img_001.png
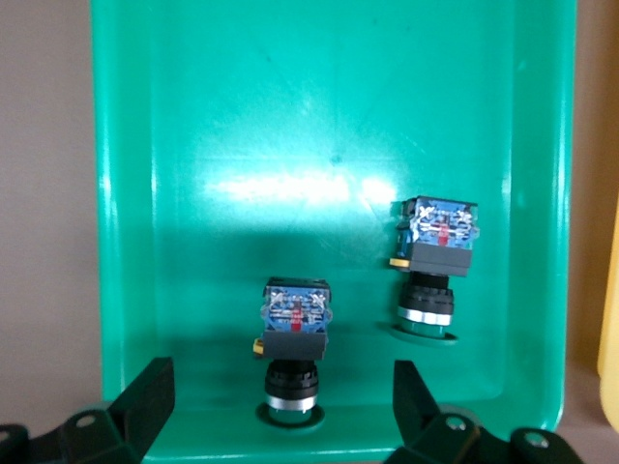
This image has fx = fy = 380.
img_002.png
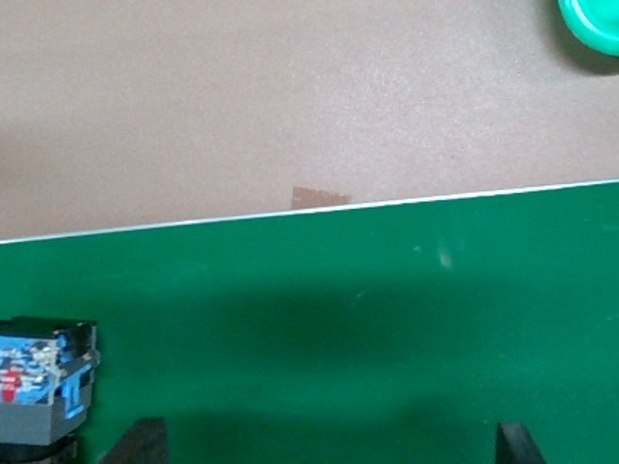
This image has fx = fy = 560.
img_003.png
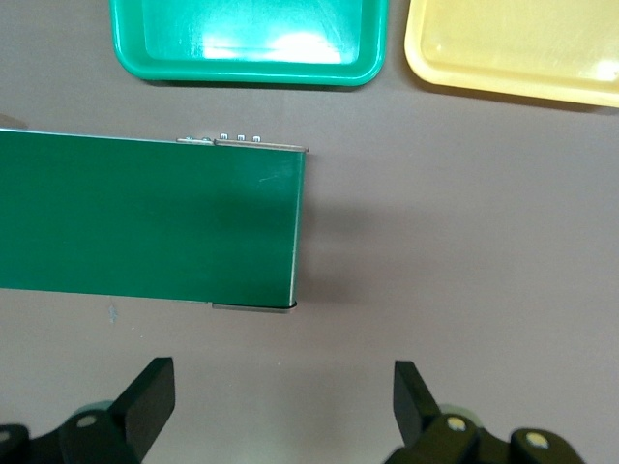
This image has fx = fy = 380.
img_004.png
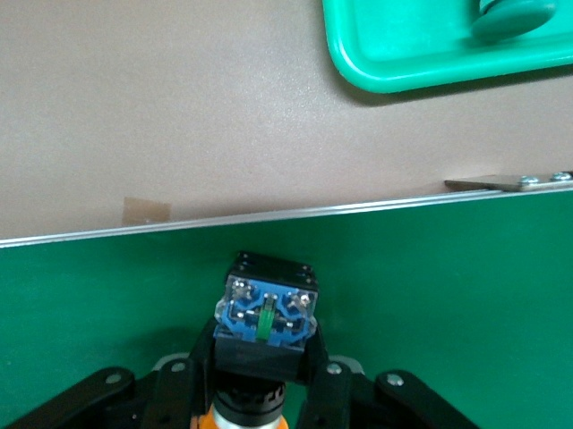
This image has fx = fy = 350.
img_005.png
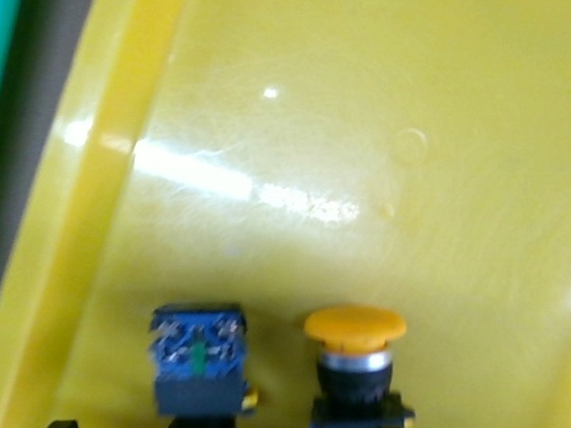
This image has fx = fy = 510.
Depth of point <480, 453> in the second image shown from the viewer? 20.7 cm
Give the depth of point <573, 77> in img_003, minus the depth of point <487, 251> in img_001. 14.7 cm
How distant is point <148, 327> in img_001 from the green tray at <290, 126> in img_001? 14.1 cm
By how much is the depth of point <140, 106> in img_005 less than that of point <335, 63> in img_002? 7.4 cm
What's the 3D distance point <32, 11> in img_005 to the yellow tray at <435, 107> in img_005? 17.2 cm
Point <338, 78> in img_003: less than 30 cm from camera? nope
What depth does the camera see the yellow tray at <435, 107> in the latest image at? 22.1 cm
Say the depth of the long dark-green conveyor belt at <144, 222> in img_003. 34.1 cm
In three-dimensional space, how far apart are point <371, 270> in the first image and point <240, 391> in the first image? 10.7 cm
